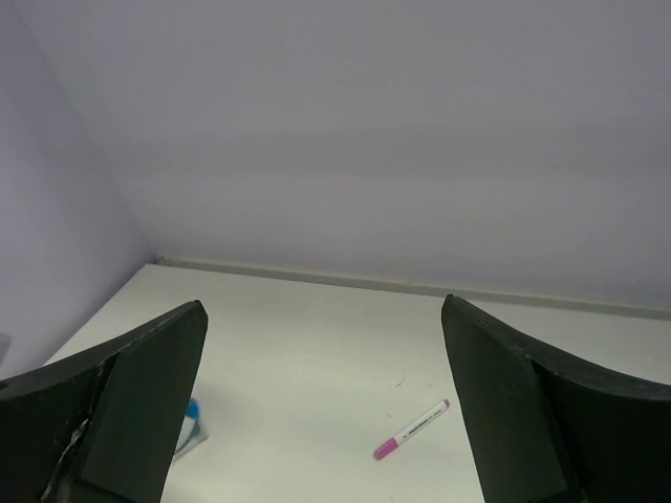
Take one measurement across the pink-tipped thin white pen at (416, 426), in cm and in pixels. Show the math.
Actual size ≈ 12.8 cm
Edges: (374, 458), (449, 402)
Size in the image = √((449 - 374)² + (458 - 402)²) = 94 px
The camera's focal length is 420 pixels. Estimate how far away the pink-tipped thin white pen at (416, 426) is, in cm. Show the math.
Depth = focal length · actual size / size in the image = 420 · 12.8 / 94 = 57.2 cm
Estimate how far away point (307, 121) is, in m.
0.655
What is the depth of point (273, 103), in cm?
65.3
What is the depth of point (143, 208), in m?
0.919
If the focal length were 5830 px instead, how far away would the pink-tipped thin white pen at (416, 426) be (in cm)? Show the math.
Depth = focal length · actual size / size in the image = 5830 · 12.8 / 94 = 793.9 cm
